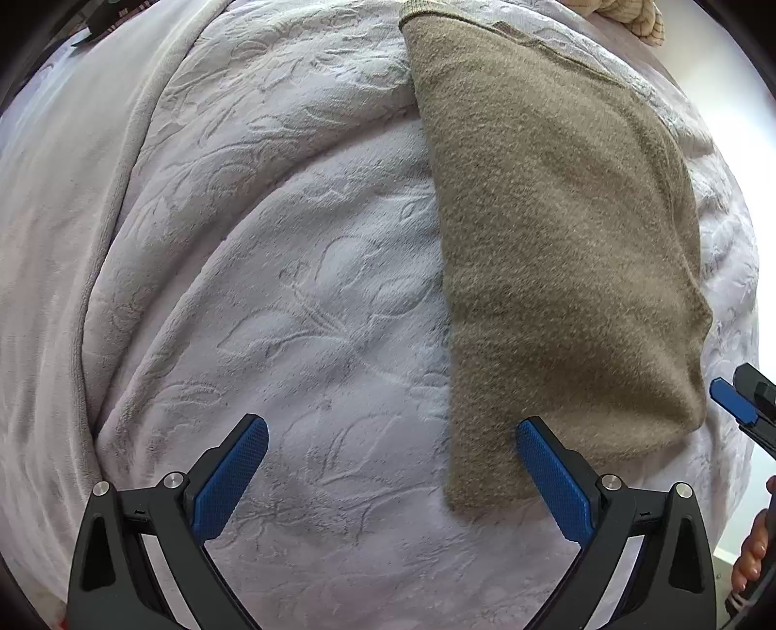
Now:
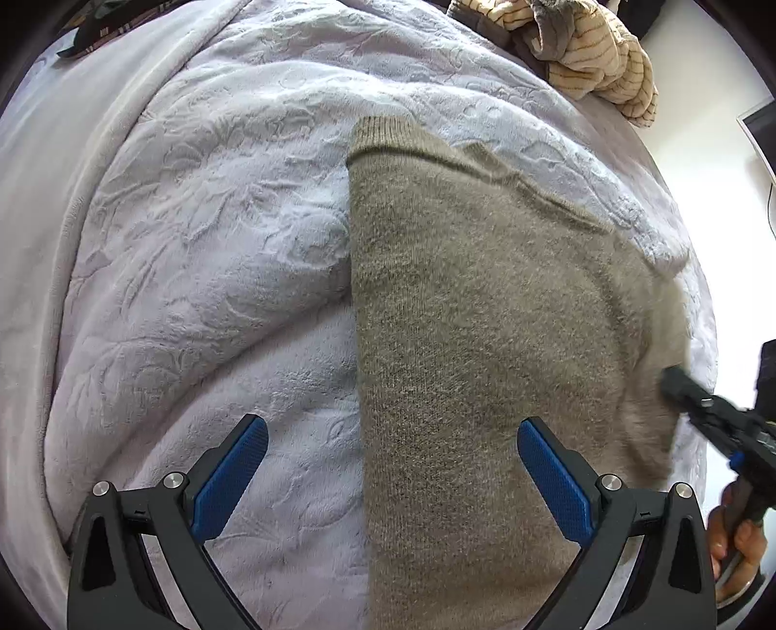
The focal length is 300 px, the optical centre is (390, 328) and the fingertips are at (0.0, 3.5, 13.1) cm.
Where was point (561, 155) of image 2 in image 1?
[569, 39]
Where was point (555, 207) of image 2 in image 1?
[574, 63]
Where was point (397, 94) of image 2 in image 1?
out of view
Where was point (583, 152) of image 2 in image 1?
[589, 40]
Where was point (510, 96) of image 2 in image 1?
[520, 4]
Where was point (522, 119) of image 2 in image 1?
[530, 14]
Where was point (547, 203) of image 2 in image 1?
[567, 60]
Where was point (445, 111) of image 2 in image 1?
[465, 8]
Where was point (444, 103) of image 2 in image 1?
[463, 4]
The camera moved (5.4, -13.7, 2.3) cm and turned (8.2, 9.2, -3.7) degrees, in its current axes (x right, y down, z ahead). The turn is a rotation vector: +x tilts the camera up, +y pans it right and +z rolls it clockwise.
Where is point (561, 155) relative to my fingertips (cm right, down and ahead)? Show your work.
Same point in image 1: (569, 39)
Lens distortion: too large to triangulate
Estimated depth: about 18.0 cm
Right of the camera: about 13.6 cm
Down from the camera: about -13.8 cm
Offset = (right, down, depth) - fingertips = (13.6, -13.8, 18.0) - (0.0, 3.5, 13.1) = (13.6, -17.3, 4.9) cm
Would the fingertips close on that exact spot? no
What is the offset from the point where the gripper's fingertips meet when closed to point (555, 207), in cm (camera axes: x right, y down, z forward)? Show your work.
Same point in image 1: (574, 63)
Lens distortion: too large to triangulate
Estimated depth: about 16.5 cm
Right of the camera: about 11.0 cm
Down from the camera: about -8.1 cm
Offset = (right, down, depth) - fingertips = (11.0, -8.1, 16.5) - (0.0, 3.5, 13.1) = (11.0, -11.6, 3.4) cm
Would the fingertips close on that exact spot? no
